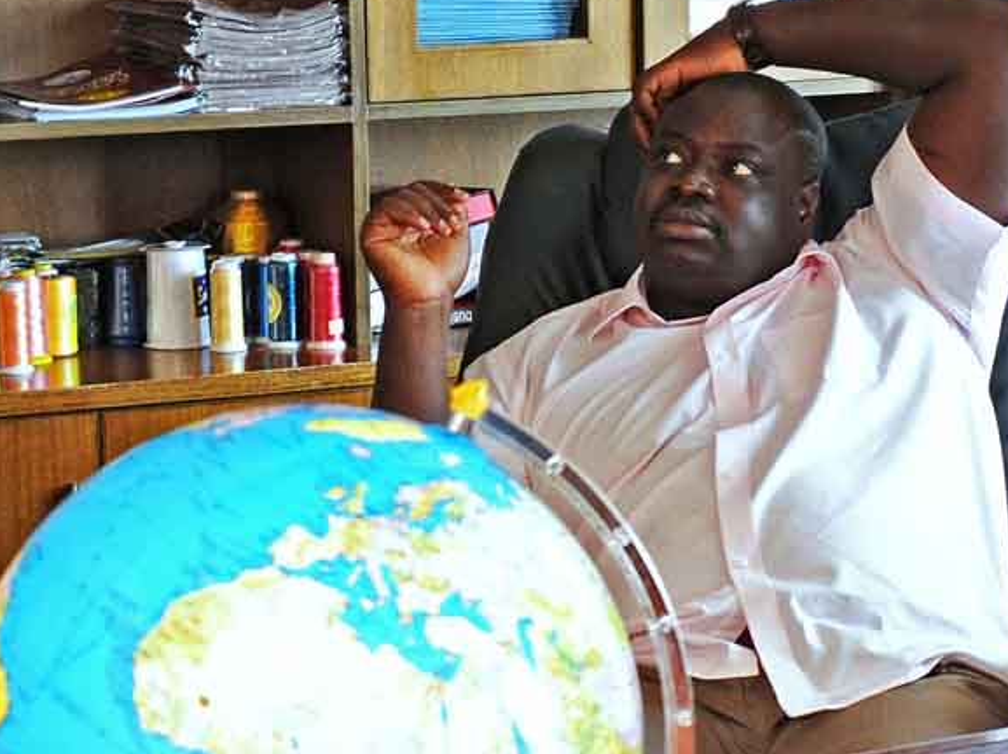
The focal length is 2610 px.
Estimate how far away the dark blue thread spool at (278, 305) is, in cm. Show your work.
Edges: (277, 251), (278, 347)
Actual size ≈ 13.3 cm
Size in pixels = sqrt((278 - 277)^2 + (347 - 251)^2) = 96 px
Depth = focal length * actual size / size in pixels = 2610 * 13.3 / 96 = 361.6 cm
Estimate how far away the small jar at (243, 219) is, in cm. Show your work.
Edges: (246, 189), (246, 258)
Actual size ≈ 9.8 cm
Size in pixels = 258 - 189 = 69 px
Depth = focal length * actual size / size in pixels = 2610 * 9.8 / 69 = 370.7 cm
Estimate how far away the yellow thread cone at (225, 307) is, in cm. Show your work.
Edges: (225, 256), (229, 357)
Actual size ≈ 13.8 cm
Size in pixels = sqrt((229 - 225)^2 + (357 - 256)^2) = 101 px
Depth = focal length * actual size / size in pixels = 2610 * 13.8 / 101 = 356.6 cm
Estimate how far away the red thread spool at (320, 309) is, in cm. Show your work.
Edges: (321, 251), (324, 356)
Actual size ≈ 14.5 cm
Size in pixels = sqrt((324 - 321)^2 + (356 - 251)^2) = 105 px
Depth = focal length * actual size / size in pixels = 2610 * 14.5 / 105 = 360.4 cm
